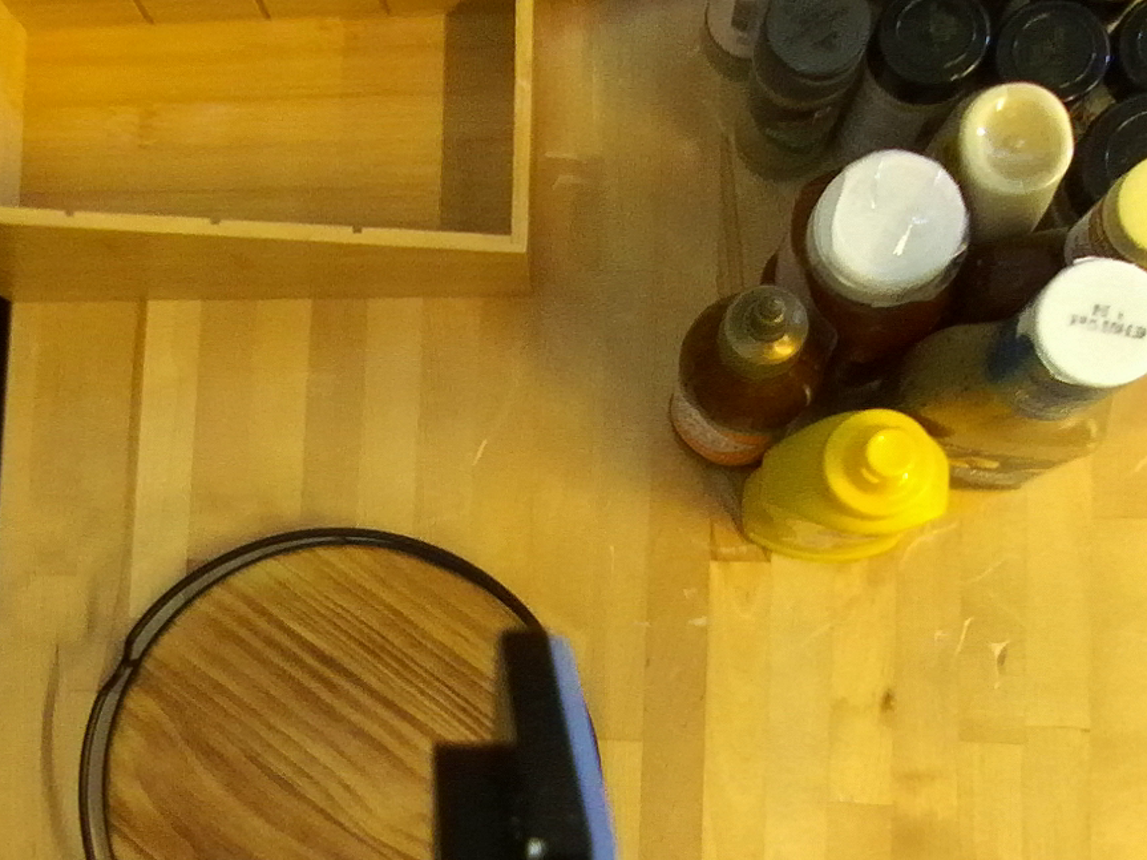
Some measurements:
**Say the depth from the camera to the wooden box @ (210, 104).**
Maybe 701 mm.

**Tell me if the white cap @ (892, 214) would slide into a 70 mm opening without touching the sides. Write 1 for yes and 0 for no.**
1

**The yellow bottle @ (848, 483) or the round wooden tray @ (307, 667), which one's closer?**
It's the yellow bottle.

